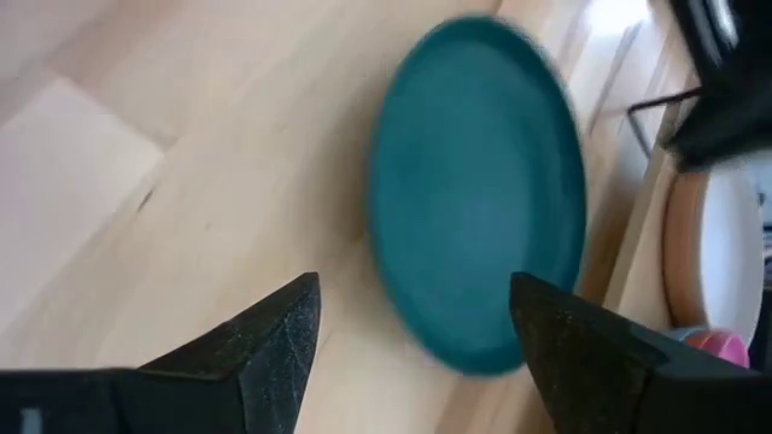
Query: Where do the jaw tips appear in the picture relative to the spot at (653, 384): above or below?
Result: above
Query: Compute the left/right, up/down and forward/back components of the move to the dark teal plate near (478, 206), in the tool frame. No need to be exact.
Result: 5 cm right, 2 cm down, 14 cm forward
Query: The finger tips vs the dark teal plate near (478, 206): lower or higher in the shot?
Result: lower
